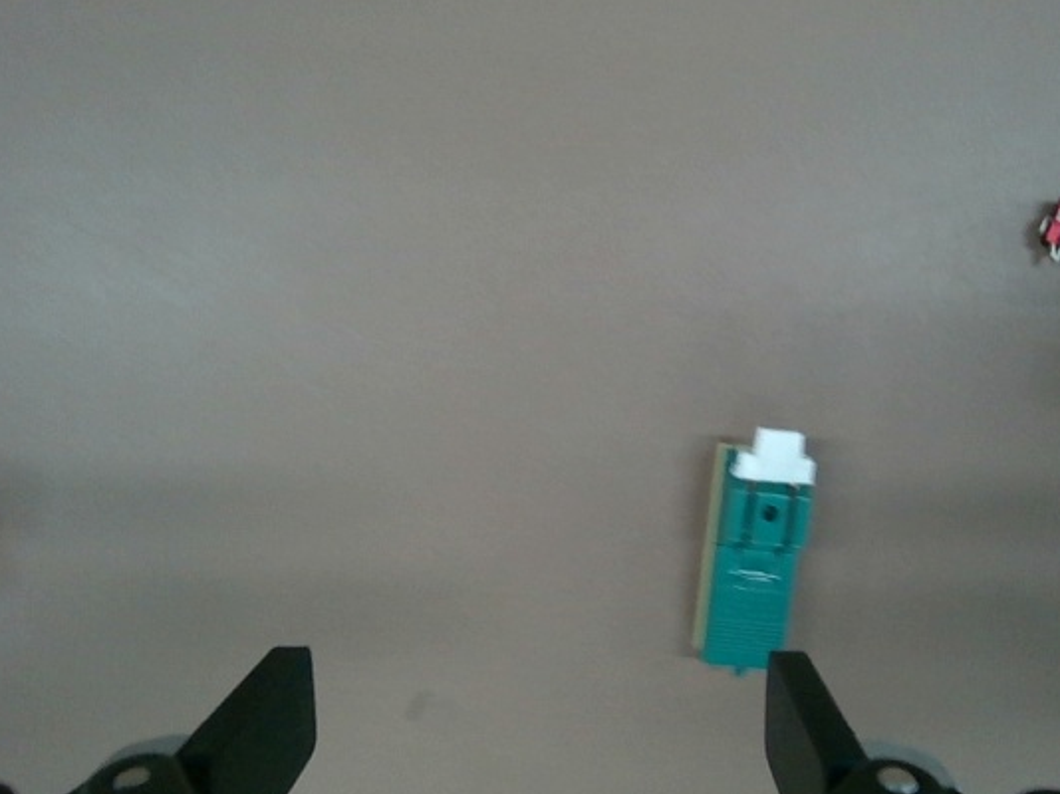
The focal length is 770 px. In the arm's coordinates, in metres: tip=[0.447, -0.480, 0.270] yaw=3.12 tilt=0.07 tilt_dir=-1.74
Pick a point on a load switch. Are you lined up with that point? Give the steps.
Load switch: pixel (757, 550)
Spot straight below the gripper: (566, 500)
Gap right in the image ≈ 0.102 m
Gap up in the image ≈ -0.024 m
Image right, in the arm's axes = (cos(yaw), sin(yaw)) = (cos(3.12), sin(3.12)) = (-1.000, 0.022)
Image up, in the arm's axes = (-sin(yaw), cos(yaw)) = (-0.022, -1.000)
Move = gap right * image right + gap up * image up = 0.102 * (-1.000, 0.022) + (-0.024) * (-0.022, -1.000) = (-0.101, 0.026) m
Target = tip + move = (0.447, -0.480) + (-0.101, 0.026) = (0.346, -0.454) m
Distance to move = sqrt((-0.101)^2 + 0.026^2) = 0.104 m
Lined up (within 0.02 m)? 0.104 >= 0.02, so no
